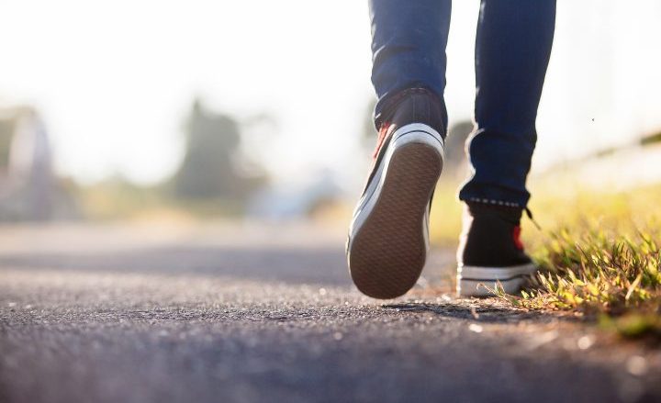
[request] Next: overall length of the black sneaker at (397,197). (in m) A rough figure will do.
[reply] It's about 0.25 meters long.
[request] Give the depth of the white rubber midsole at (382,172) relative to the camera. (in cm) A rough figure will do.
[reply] Depth: 127 centimeters.
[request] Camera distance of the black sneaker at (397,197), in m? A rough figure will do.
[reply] I'd estimate 1.25 meters.
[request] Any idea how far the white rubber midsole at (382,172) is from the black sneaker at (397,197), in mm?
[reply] It's about 43 millimeters.
